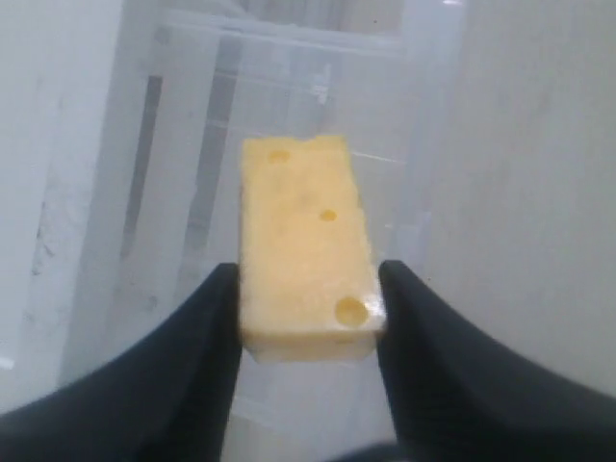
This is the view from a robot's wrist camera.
From the lens, the sponge seen at x=303, y=250 is about twelve centimetres away.
Measured from the camera, pixel x=424, y=222 sits behind pixel x=458, y=398 by twenty-eight centimetres.
Looking at pixel x=500, y=218 and pixel x=348, y=279, the camera sits closer to pixel x=348, y=279.
The range from the camera to pixel x=347, y=287 is eleven centimetres.
